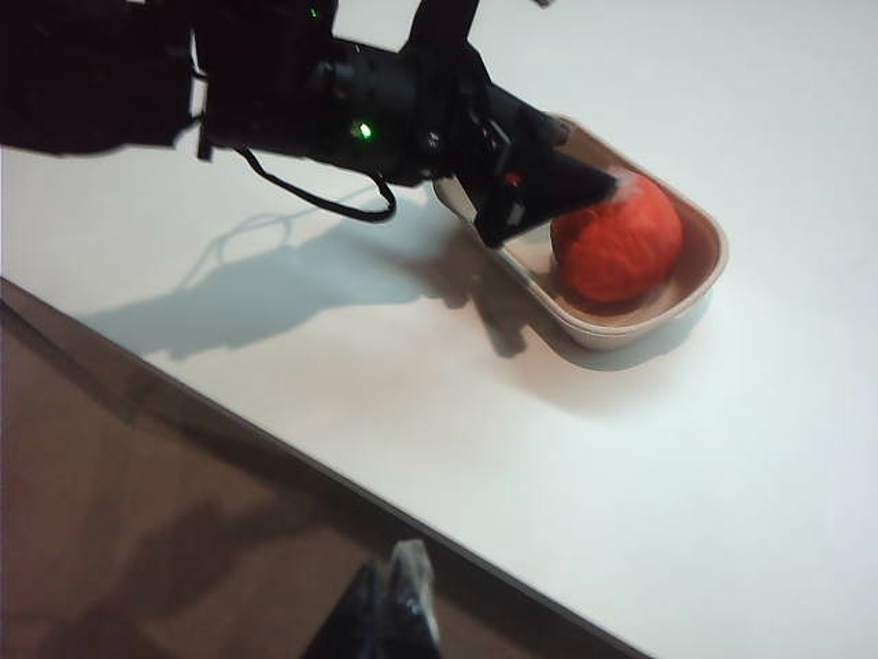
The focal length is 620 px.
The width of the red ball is 0.072 meters.
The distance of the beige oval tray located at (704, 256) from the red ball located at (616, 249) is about 0.060 meters.
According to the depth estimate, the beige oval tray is 0.363 meters from the camera.
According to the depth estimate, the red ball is 0.342 meters from the camera.
